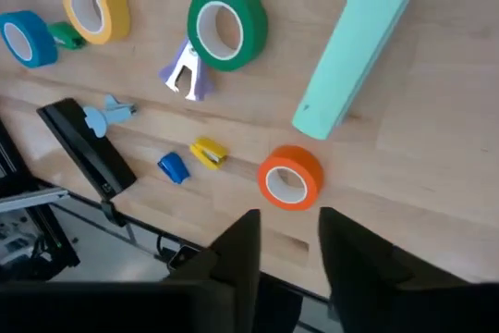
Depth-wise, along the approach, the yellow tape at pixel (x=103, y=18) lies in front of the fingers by 21.7 cm.
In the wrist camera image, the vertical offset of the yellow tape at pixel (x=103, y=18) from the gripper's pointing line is 9.0 cm up.
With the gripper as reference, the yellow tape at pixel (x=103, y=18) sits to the left.
